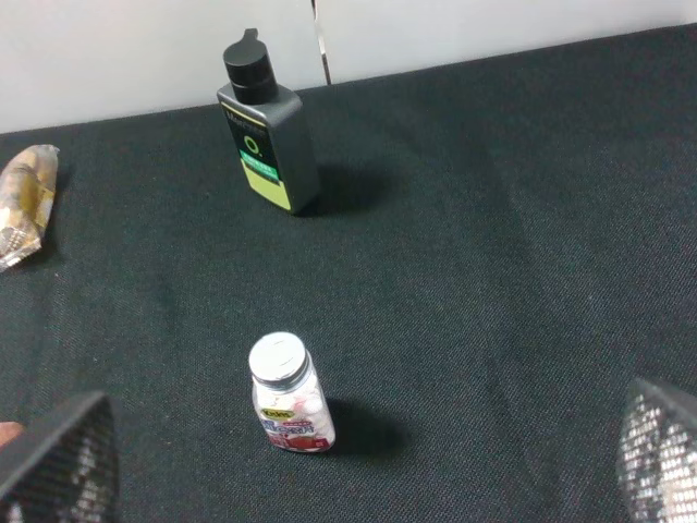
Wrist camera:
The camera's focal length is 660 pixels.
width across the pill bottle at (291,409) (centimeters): 4
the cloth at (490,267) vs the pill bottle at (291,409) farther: cloth
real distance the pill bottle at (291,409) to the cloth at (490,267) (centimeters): 20
